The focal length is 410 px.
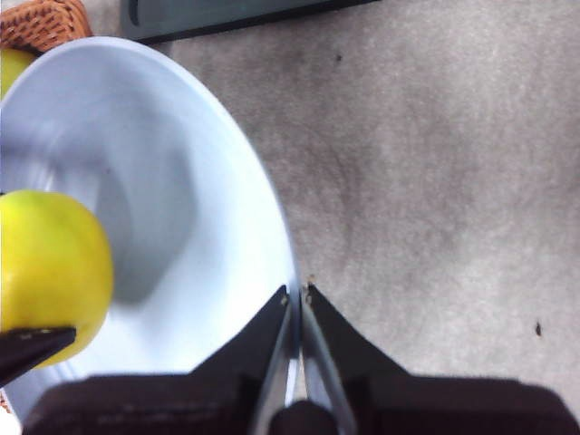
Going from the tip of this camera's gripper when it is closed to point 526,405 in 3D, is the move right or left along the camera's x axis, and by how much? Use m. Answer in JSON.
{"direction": "right", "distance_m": 0.029}

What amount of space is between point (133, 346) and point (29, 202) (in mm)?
78

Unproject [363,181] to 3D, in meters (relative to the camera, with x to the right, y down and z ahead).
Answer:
(0.036, -0.019, 0.221)

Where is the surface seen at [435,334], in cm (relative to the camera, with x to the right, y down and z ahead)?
(6.7, 5.8, 19.9)

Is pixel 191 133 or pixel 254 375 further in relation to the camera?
pixel 191 133

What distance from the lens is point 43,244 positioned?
165mm

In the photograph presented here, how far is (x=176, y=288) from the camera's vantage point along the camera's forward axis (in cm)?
18.2

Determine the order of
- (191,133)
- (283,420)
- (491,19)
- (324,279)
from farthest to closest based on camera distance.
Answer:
(324,279)
(491,19)
(191,133)
(283,420)

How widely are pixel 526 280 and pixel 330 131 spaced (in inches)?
4.87

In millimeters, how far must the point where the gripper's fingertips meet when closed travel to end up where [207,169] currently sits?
72

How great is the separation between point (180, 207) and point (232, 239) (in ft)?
0.106

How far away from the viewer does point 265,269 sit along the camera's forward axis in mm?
151

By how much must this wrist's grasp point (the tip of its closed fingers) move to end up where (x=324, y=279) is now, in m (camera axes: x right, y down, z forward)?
(0.015, 0.006, 0.109)

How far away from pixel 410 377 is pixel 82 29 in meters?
0.294

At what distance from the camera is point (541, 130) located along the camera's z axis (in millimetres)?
177

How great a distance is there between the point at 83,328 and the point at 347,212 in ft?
0.457

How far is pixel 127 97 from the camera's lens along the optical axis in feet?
0.545

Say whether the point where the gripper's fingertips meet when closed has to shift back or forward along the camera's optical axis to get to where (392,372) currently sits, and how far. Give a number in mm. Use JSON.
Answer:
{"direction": "back", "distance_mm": 42}

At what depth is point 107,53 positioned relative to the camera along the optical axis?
0.477 ft

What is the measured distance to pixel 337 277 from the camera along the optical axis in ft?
0.747

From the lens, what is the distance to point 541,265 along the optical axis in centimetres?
17.6

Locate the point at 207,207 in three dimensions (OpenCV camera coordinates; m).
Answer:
(-0.037, -0.003, 0.167)

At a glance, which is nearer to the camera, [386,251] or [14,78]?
[386,251]

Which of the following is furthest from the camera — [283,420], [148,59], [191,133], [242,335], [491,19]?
[491,19]

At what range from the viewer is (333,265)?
230mm

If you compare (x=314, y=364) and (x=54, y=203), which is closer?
(x=314, y=364)
